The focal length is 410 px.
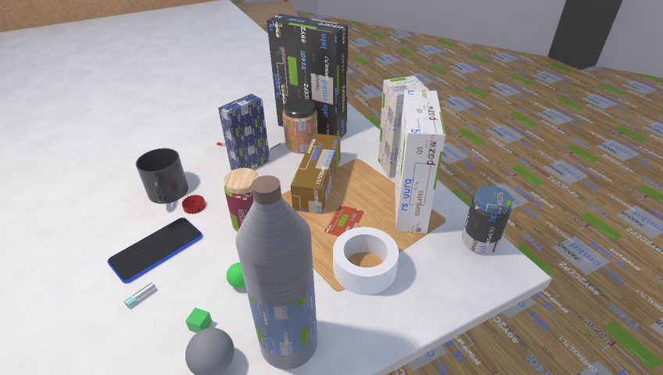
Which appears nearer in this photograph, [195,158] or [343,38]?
[343,38]

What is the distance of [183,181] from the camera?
89.0 centimetres

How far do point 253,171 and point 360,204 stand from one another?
0.786 feet

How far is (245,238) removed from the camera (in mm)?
457

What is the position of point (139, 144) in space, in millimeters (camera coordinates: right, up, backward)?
(-493, 112, -1062)

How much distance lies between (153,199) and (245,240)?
510 mm

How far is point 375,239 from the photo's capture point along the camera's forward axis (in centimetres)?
73.7

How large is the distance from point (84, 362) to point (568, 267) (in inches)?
60.94

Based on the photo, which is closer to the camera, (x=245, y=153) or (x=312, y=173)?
(x=312, y=173)

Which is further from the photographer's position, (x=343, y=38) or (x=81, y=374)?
(x=343, y=38)

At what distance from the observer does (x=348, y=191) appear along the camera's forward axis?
90.5 centimetres

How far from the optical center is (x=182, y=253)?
77.3 cm

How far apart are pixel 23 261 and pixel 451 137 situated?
193.8 centimetres

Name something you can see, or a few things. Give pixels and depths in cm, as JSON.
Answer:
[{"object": "phone", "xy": [154, 249], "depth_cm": 77.1}, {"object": "box", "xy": [417, 159], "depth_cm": 69.4}, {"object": "battery", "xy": [140, 294], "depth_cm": 68.7}, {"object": "mug", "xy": [163, 179], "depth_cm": 84.4}]

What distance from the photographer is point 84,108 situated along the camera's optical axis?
121.4 cm

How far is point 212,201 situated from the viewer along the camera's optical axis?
88.5 centimetres

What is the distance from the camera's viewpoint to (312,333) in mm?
581

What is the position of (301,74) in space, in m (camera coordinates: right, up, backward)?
(-0.072, 0.270, -0.986)
